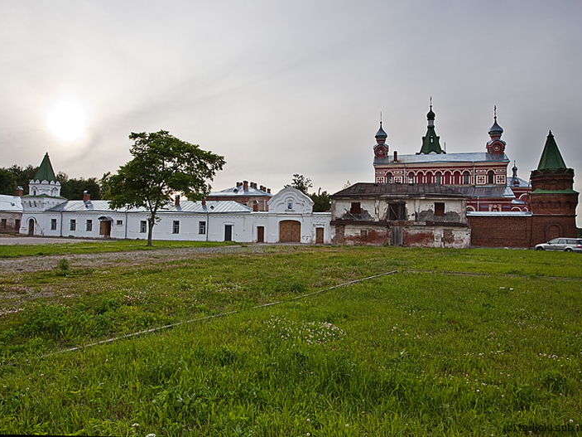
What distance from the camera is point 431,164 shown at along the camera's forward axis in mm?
63452

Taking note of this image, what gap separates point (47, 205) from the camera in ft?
168

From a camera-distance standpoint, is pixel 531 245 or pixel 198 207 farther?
pixel 198 207

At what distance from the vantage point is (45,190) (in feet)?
170

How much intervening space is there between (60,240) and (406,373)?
40519 mm

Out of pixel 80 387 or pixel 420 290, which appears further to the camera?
pixel 420 290

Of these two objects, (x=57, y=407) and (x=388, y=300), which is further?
(x=388, y=300)

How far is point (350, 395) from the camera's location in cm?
354

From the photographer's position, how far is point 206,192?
33.0 m

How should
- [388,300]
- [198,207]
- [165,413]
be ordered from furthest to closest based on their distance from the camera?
[198,207] → [388,300] → [165,413]

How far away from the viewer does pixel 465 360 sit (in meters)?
4.48

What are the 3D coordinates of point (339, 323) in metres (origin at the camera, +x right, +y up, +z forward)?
(0.77, -1.65, 6.06)

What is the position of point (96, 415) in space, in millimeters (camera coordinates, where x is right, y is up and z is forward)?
(-1595, -1608, 3122)

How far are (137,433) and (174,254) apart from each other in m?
18.8

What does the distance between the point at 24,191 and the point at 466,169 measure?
8262 centimetres

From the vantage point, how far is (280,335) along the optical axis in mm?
5271

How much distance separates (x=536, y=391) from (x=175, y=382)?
132 inches

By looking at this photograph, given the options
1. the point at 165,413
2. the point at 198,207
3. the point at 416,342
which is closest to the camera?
the point at 165,413

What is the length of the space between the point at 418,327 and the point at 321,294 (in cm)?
315

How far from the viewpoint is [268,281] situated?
1069 centimetres

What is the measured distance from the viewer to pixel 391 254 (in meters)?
24.1

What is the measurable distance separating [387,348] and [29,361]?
418cm

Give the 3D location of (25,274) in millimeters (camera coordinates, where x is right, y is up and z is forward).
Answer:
(-8031, -1678, 11479)
